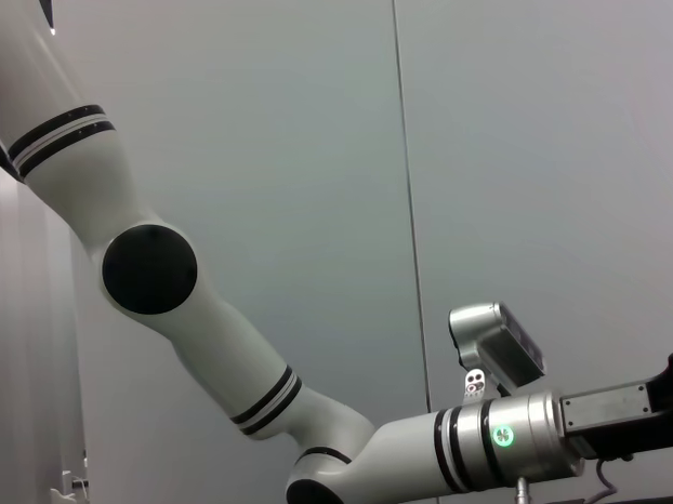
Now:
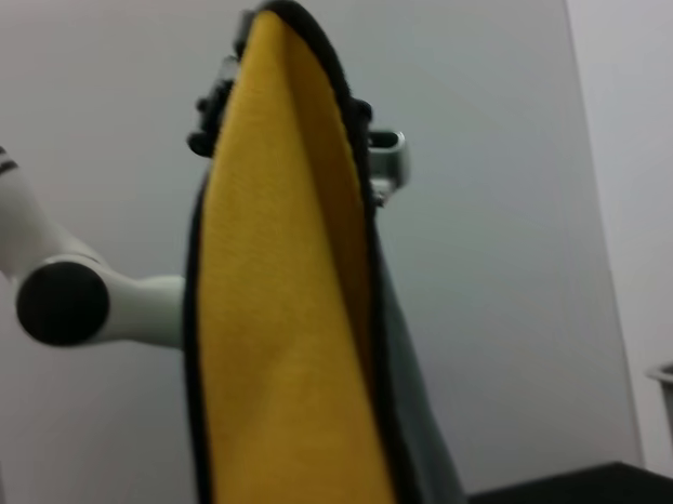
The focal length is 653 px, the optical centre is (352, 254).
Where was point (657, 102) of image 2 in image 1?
out of view
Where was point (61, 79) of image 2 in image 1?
[167, 42]
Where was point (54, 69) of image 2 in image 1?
[161, 32]
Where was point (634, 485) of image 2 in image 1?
out of view
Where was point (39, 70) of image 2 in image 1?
[147, 32]
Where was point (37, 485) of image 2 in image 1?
[115, 439]
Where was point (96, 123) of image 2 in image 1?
[198, 88]
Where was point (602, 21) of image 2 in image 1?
out of view
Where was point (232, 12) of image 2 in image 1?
out of view
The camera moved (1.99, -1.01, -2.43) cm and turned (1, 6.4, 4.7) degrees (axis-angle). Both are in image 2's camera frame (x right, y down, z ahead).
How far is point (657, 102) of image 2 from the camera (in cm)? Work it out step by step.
Match in image 1: out of view, so can't triangulate
Depth: about 78.5 cm
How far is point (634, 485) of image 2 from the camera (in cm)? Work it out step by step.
Match in image 1: out of view, so can't triangulate
Depth: about 75.1 cm
